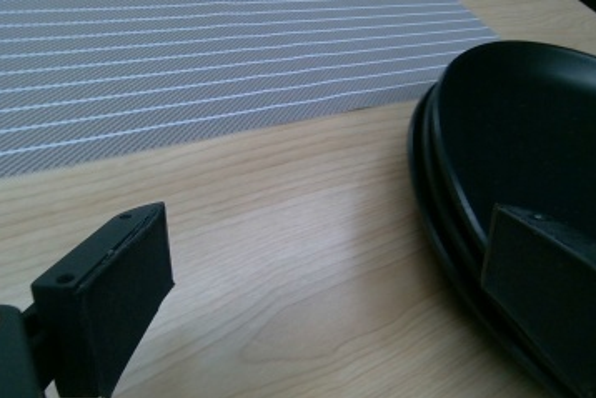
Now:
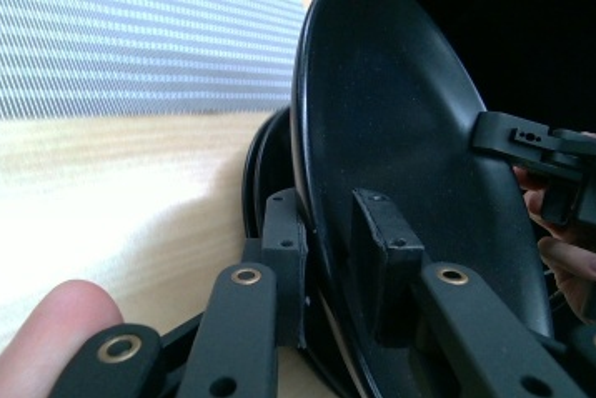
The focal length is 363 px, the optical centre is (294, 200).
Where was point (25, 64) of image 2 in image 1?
[194, 96]
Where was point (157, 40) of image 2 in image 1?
[299, 52]
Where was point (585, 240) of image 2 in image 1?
out of view
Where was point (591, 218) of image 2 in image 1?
out of view
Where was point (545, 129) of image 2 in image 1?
moved
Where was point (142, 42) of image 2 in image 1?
[285, 56]
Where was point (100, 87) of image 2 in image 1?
[255, 103]
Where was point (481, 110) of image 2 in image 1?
moved
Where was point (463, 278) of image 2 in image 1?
on the gripper
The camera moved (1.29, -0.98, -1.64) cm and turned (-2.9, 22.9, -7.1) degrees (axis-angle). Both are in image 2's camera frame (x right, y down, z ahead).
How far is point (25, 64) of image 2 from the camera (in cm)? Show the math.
Match in image 1: (194, 96)
Lens distortion: small
Corrected for the turn = (194, 96) rotated by (2.9, -22.9, 7.1) degrees = (24, 25)
Disparity in y = 25 - 64 = -39 px
Pixels from centre = 25 - 200 = -175 px
Depth = (focal length * move down - pixels from centre * move ahead) / disparity = (363 * (-0.98) - (-175) * (-1.64)) / (-39) = (-355.74 - 287) / (-39) = -642.74 / (-39) = 16.5 cm
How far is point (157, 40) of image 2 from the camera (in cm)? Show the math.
Match in image 1: (299, 52)
Lens distortion: small
Corrected for the turn = (299, 52) rotated by (2.9, -22.9, 7.1) degrees = (167, 11)
Disparity in y = 11 - 40 = -29 px
Pixels from centre = 11 - 200 = -189 px
Depth = (focal length * move down - pixels from centre * move ahead) / disparity = (363 * (-0.98) - (-189) * (-1.64)) / (-29) = (-355.74 - 309.96) / (-29) = -665.7 / (-29) = 23.0 cm
